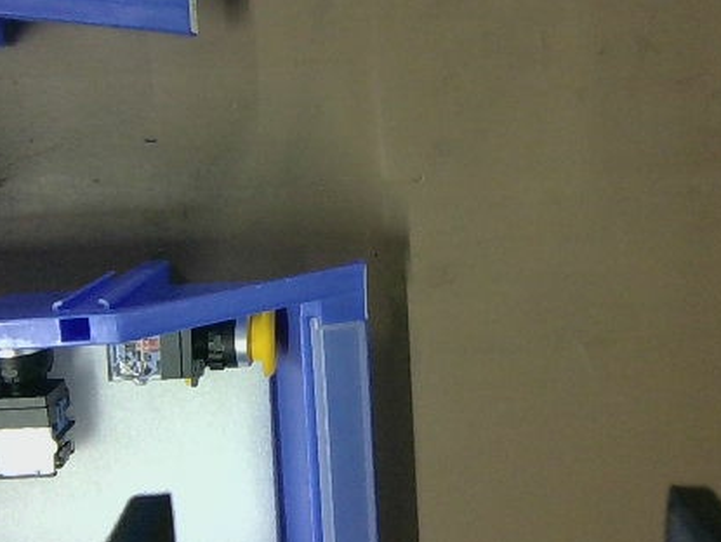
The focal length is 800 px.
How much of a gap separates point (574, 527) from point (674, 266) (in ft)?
0.515

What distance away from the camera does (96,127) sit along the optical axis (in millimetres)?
420

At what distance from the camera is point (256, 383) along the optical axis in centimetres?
42.9

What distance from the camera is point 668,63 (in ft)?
1.391

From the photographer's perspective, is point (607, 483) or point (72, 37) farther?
point (607, 483)

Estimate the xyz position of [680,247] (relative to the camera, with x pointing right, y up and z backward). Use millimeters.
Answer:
(175, 13, -440)

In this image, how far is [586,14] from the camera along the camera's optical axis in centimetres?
41.9

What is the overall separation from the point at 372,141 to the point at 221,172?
0.082m

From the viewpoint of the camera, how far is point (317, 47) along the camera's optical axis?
417 mm

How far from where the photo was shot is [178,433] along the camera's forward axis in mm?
428

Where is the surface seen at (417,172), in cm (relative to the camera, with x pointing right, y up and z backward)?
(3.1, 5.3, -42.9)

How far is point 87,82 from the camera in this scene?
1.364ft

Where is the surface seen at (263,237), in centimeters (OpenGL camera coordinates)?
(-5.2, 1.8, -43.2)

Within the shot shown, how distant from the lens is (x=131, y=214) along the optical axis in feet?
1.403

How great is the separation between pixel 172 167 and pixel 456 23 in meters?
0.169

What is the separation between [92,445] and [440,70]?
26.9cm

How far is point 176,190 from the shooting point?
0.426 m

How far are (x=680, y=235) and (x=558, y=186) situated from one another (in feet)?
0.238

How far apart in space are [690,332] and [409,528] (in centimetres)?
19.1
